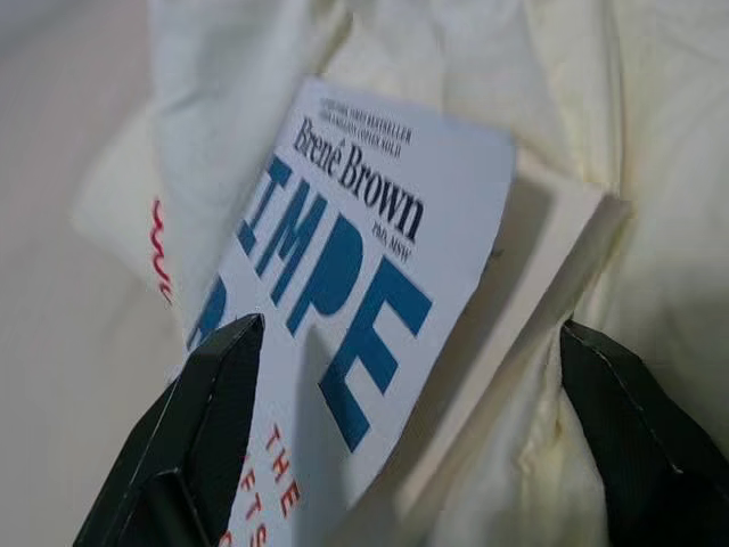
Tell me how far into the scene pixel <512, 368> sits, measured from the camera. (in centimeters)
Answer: 10.2
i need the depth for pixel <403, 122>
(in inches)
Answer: 4.7
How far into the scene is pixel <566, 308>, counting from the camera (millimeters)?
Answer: 105
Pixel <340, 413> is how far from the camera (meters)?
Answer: 0.108
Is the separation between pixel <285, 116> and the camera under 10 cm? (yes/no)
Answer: no
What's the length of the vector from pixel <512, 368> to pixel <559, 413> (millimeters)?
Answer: 13
